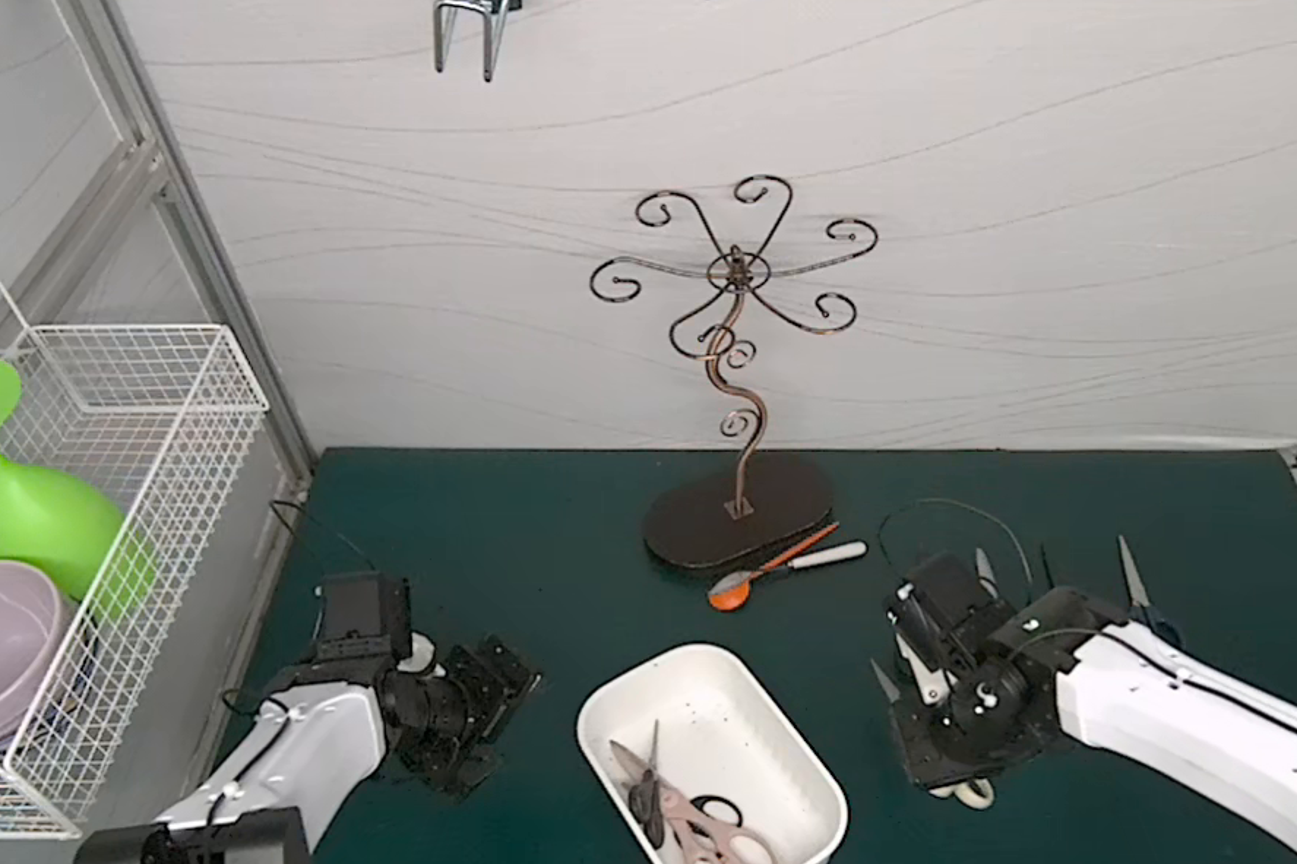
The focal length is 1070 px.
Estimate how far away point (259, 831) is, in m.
0.474
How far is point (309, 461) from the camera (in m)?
1.240
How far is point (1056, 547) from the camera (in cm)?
115.9
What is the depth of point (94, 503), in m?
0.652
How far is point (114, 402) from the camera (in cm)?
82.1
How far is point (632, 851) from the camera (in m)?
0.883
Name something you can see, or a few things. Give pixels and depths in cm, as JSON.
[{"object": "blue handled scissors", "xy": [1138, 592], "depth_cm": 111.5}, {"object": "green plastic goblet", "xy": [67, 527], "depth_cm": 64.2}, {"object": "bronze jewelry tree stand", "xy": [753, 513], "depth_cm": 116.5}, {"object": "orange spoon", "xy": [728, 592], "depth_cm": 111.3}]
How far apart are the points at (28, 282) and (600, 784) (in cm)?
58.5
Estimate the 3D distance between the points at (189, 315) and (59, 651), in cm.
58.4
